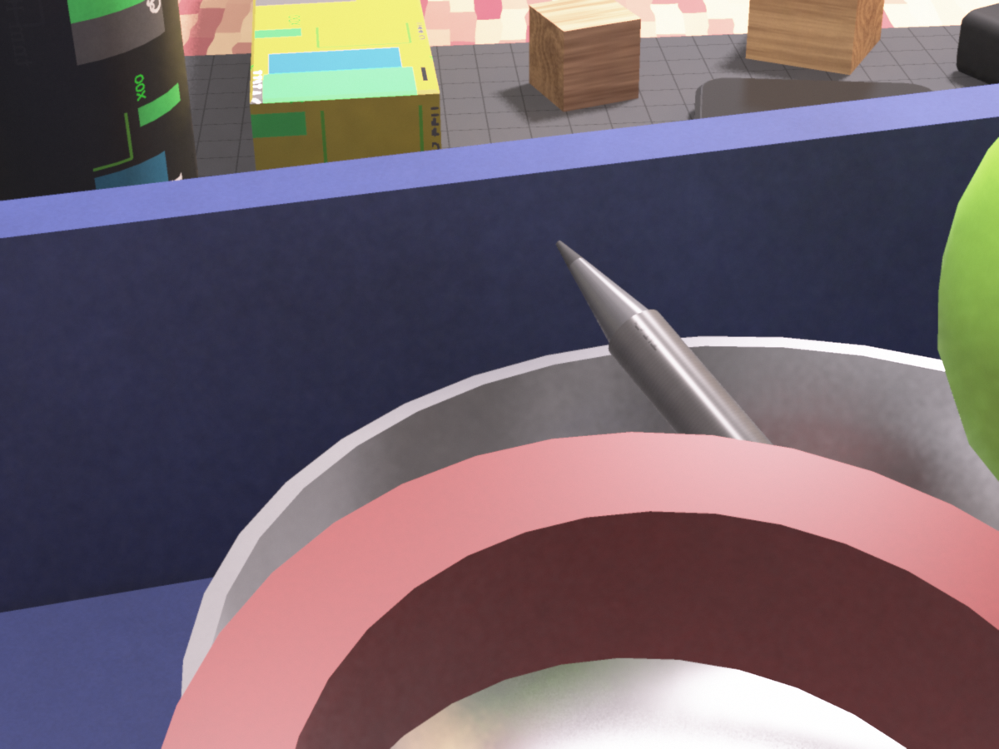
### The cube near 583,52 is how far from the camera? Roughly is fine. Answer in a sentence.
The cube near 583,52 is at a depth of 48 cm.

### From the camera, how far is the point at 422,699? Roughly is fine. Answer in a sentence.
Relative to the camera, the point at 422,699 sits at a depth of 17 cm.

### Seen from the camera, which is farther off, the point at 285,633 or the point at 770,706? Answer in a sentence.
As for the point at 285,633 and the point at 770,706, the farther away is the point at 770,706.

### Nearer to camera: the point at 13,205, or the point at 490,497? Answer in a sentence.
Of the two, the point at 13,205 and the point at 490,497, the one nearest the camera is the point at 490,497.

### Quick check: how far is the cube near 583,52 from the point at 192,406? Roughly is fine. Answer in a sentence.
Measured point to point, the cube near 583,52 and the point at 192,406 are 23 cm apart.

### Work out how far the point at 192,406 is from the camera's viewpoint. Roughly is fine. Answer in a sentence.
The point at 192,406 sits 29 cm from the camera.

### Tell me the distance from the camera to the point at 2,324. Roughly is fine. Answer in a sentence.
The depth at the point at 2,324 is 27 cm.

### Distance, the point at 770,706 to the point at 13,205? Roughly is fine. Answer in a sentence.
The 3D distance between the point at 770,706 and the point at 13,205 comes to 14 cm.

